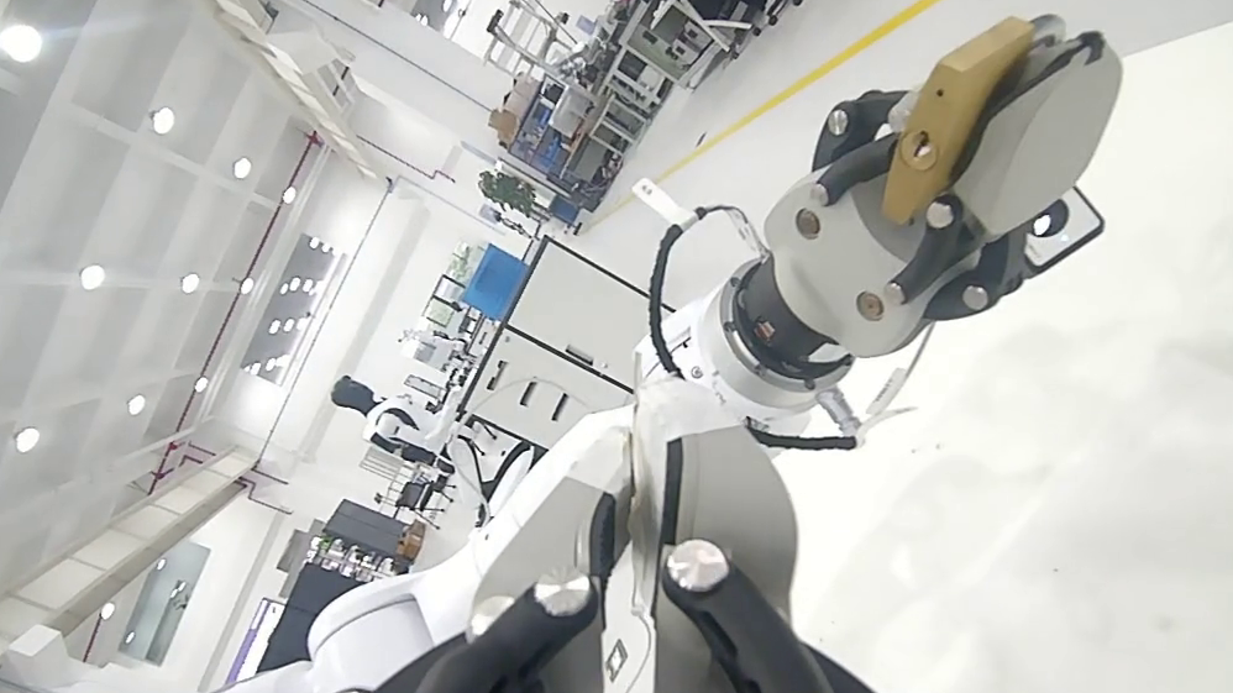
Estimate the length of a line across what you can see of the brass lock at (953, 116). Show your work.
Real span ≈ 1.7 cm
Edge pixels: (918, 95), (975, 129)
Span in pixels = sqrt((975 - 918)^2 + (129 - 95)^2) = 66 px
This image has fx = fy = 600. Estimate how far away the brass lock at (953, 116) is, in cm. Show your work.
Depth = focal length * real span / span in pixels = 600 * 1.7 / 66 = 15.5 cm
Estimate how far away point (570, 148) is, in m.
5.86
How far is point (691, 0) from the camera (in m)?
4.15
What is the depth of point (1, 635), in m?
3.99
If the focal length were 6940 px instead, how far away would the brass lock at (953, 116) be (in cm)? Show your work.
Depth = focal length * real span / span in pixels = 6940 * 1.7 / 66 = 178.8 cm
